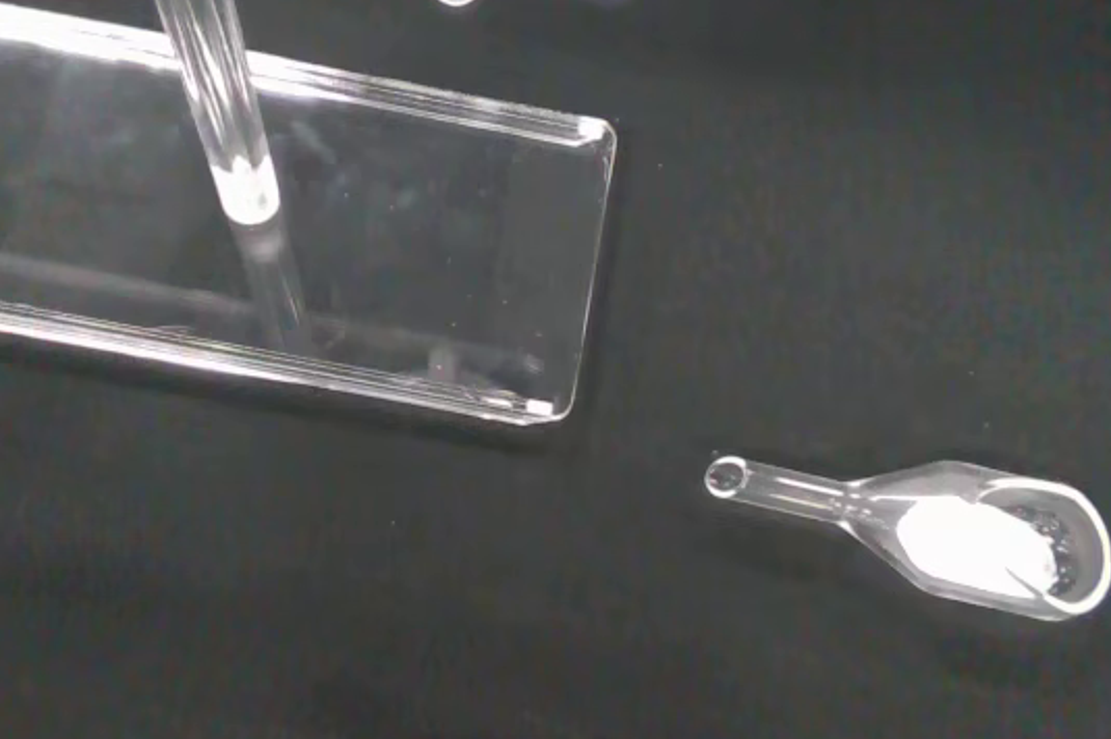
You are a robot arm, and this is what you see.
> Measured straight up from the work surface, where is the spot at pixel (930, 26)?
0 mm
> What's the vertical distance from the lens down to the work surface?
331 mm
